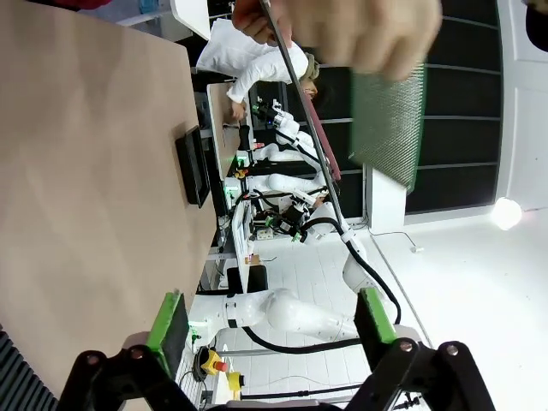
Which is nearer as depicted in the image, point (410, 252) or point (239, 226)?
point (239, 226)

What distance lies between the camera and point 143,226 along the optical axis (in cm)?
47.8

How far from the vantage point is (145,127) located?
1.679ft

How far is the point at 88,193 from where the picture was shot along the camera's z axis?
1.069 ft

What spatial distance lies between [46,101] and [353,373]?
11.270 feet

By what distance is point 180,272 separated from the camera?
0.631 meters

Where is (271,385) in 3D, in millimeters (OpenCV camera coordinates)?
(-28, 1865, 2937)

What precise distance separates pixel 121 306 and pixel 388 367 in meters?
0.379

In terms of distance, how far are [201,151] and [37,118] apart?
1.880 ft

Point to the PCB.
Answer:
(390, 119)

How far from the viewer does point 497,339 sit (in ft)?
8.422

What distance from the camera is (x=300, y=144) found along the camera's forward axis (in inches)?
75.96

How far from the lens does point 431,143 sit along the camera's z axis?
4.715 metres

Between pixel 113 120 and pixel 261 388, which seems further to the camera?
pixel 261 388

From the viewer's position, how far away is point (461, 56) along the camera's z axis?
4.038 m

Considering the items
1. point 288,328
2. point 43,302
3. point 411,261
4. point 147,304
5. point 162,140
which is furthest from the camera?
point 411,261

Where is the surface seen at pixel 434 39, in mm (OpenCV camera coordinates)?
(2566, -2717, 3952)

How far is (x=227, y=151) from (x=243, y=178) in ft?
0.823
